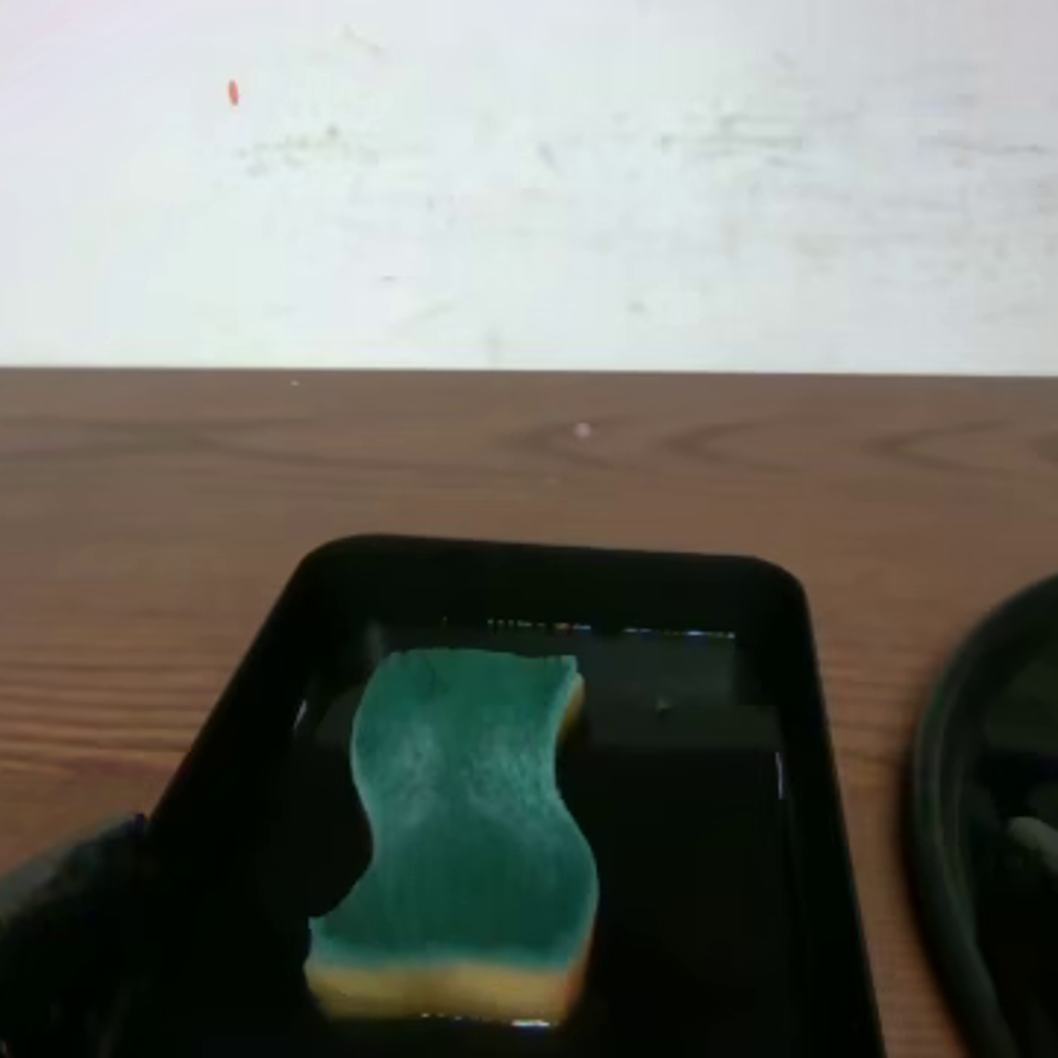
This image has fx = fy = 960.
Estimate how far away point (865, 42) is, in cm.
50.4
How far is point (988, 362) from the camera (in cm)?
60.0
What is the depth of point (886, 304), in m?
0.579
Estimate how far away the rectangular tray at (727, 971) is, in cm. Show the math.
Physical size ≈ 19.3 cm
Opposite edges: (166, 796), (836, 796)
Size in the image = 836 − 166 = 670 px
Depth = focal length × physical size / size in the image = 960 × 19.3 / 670 = 27.7 cm
